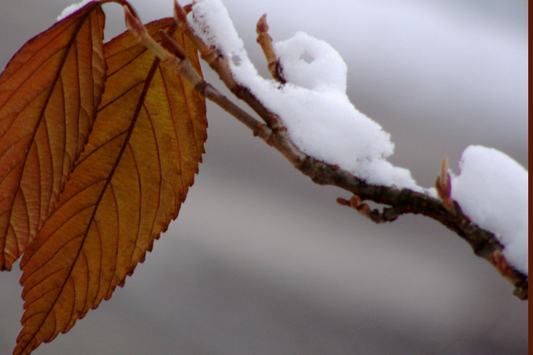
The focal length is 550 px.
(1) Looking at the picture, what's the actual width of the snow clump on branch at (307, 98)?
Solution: 19 mm.
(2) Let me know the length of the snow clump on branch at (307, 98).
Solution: 62 mm.
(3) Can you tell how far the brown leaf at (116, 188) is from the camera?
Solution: 118 mm.
